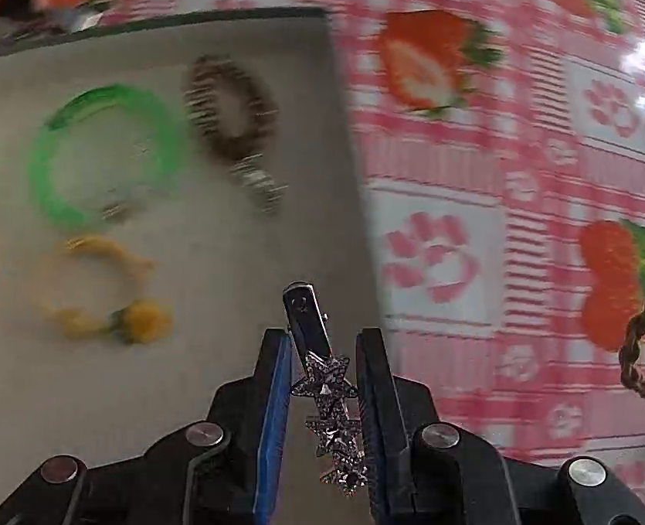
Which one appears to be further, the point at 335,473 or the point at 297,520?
the point at 297,520

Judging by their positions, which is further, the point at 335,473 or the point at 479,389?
the point at 479,389

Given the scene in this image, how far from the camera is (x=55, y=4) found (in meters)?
0.25

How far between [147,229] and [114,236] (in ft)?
0.05

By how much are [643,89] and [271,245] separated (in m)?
0.29

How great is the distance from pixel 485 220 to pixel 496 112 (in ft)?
0.23

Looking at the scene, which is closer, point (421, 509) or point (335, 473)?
point (421, 509)

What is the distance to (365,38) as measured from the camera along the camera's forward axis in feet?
0.85

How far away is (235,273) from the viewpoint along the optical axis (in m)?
0.21

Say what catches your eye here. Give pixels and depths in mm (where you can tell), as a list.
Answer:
- yellow bracelet [104,288]
- silver star hair clip [330,400]: 129 mm
- brown bead bracelet [232,114]
- green bangle [104,157]

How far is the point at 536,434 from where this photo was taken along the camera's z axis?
0.21 meters

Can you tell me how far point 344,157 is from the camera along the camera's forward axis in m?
0.23

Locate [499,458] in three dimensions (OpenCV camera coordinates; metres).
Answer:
(0.031, 0.035, 0.075)

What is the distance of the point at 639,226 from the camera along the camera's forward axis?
244 millimetres

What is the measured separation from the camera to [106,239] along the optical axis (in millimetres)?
204

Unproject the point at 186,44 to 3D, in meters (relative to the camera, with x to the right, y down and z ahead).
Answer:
(-0.073, -0.114, 0.227)

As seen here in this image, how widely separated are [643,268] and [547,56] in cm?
15.2

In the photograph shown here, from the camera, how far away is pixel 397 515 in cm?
7.1
